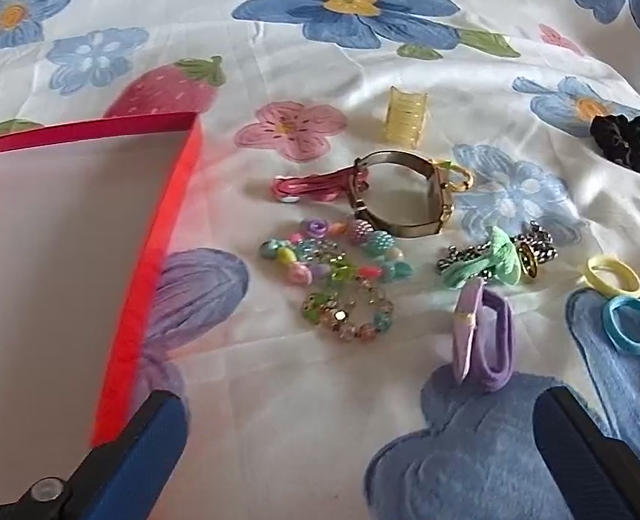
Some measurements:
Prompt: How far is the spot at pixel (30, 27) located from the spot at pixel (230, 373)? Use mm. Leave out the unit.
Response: 500

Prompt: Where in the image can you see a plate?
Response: not in the image

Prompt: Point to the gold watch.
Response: (401, 198)

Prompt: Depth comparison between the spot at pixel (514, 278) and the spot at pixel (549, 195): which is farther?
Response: spot at pixel (549, 195)

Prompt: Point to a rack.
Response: not in this picture

